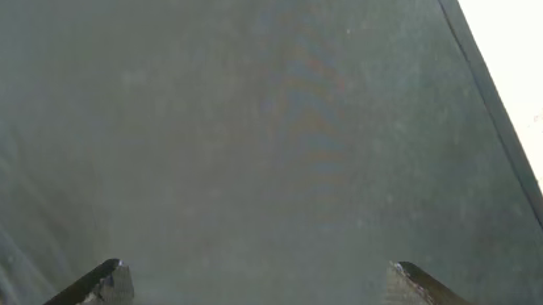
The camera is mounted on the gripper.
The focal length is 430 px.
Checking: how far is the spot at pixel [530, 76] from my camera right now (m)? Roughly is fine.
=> It's 0.23 m away.
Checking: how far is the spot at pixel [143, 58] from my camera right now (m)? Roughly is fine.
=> It's 0.34 m away.
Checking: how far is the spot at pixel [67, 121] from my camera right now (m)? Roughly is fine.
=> It's 0.40 m away.
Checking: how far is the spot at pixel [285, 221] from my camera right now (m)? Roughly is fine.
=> It's 0.32 m away.
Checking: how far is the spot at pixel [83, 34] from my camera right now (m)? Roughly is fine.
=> It's 0.36 m away.
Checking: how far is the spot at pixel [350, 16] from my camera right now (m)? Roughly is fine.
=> It's 0.26 m away.
